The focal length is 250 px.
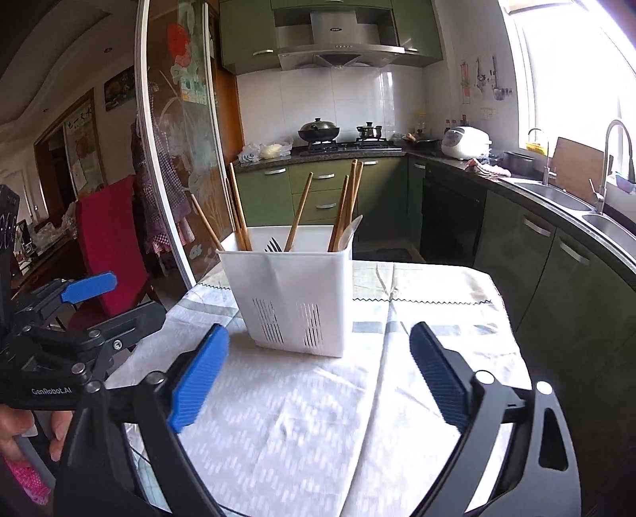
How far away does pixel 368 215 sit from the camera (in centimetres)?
181.0

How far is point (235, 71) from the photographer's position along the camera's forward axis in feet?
4.879

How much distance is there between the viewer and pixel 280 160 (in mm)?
1577

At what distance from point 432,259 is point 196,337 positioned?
4.851 ft

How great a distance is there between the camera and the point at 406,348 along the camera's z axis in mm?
296

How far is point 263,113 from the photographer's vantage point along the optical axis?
183.3 centimetres

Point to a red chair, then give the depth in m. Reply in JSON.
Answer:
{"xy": [109, 239], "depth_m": 0.762}

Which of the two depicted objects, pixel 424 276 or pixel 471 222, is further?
pixel 471 222

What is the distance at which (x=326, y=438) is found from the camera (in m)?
0.207

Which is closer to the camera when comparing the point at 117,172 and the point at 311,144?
the point at 311,144

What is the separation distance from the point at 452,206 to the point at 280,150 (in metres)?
1.303

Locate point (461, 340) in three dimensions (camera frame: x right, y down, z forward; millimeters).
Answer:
(203, 109, 287)

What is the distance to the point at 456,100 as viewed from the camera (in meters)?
1.382

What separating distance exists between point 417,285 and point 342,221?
0.233m

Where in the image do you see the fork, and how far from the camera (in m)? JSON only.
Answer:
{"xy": [272, 244], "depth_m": 0.293}

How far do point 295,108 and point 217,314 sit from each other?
202.3cm

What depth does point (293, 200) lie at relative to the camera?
172.6 cm

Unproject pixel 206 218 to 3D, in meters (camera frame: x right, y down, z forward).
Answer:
(-0.594, -0.242, 1.228)

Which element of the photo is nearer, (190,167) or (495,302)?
(495,302)
